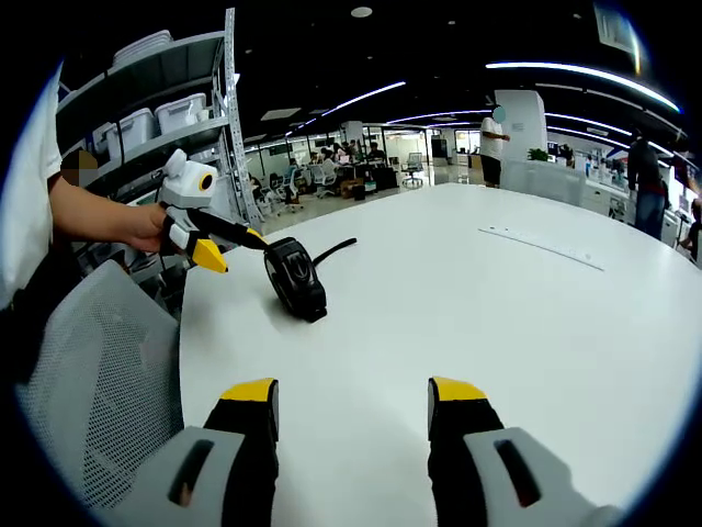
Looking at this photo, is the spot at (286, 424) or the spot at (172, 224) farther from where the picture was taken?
the spot at (172, 224)
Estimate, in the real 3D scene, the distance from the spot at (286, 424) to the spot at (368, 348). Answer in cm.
about 10.5cm
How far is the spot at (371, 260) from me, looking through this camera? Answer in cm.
about 38.1cm
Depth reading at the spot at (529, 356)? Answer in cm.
about 16.1cm
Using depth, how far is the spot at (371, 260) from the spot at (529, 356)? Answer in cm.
about 27.7cm
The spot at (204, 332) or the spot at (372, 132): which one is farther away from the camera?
the spot at (372, 132)
